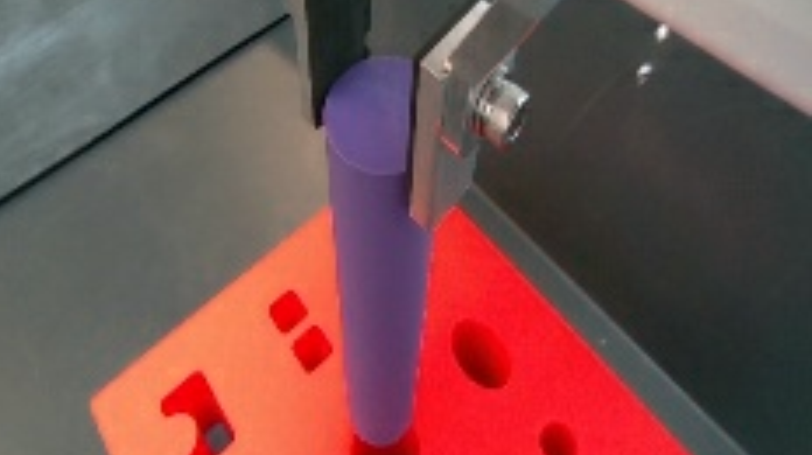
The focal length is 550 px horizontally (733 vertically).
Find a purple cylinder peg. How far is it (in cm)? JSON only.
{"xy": [379, 250], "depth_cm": 16.0}
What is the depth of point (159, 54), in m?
0.48
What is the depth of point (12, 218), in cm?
42.6
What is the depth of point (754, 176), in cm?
26.6
